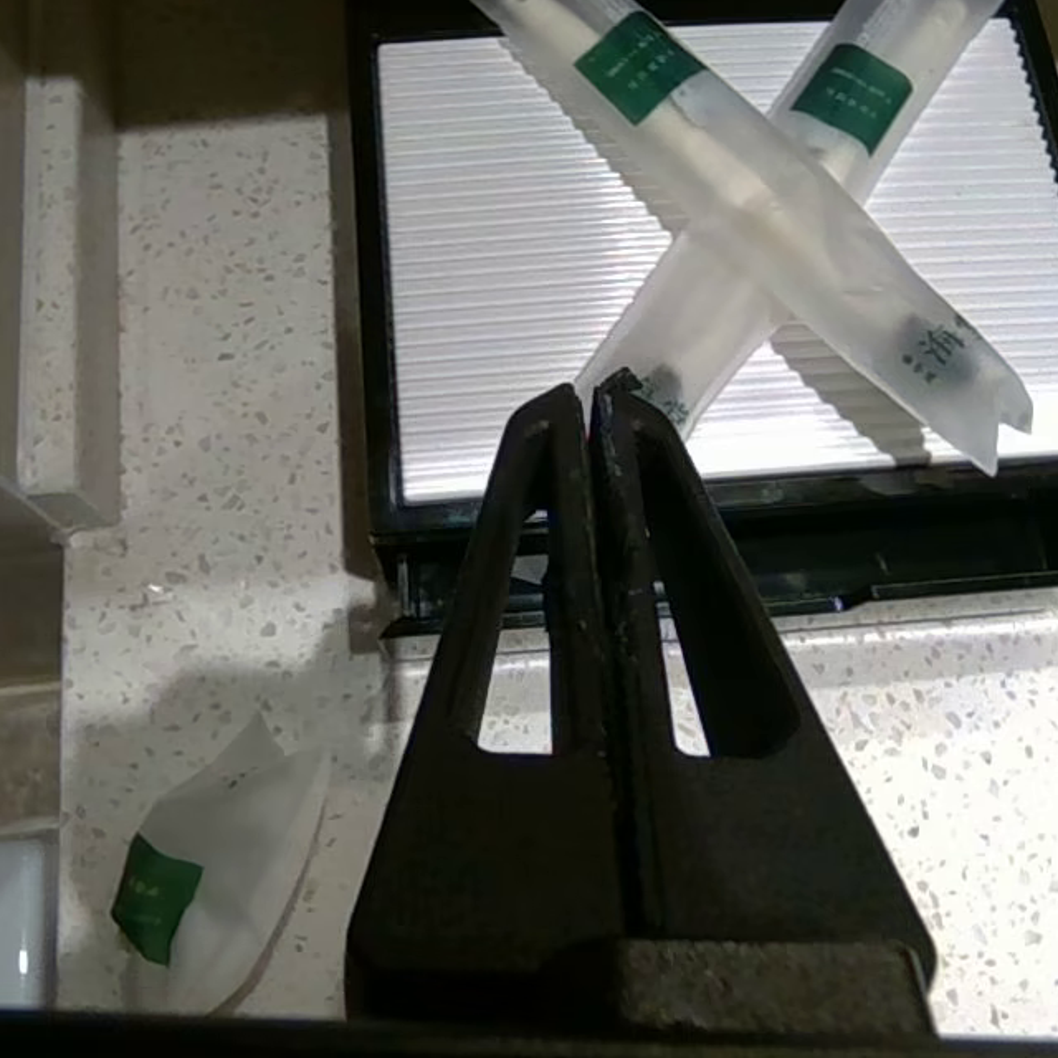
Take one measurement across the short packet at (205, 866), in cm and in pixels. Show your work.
Actual size: about 4.7 cm
Edge pixels: (135, 836), (293, 904)
Size in pixels = sqrt((293 - 135)^2 + (904 - 836)^2) = 172 px
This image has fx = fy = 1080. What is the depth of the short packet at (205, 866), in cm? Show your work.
Distance = focal length * actual size / size in pixels = 1080 * 4.7 / 172 = 29.5 cm
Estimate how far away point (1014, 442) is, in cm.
28.7
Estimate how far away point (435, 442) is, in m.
0.285
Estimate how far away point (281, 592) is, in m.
0.338
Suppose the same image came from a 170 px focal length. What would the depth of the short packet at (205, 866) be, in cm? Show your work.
Distance = focal length * actual size / size in pixels = 170 * 4.7 / 172 = 4.6 cm
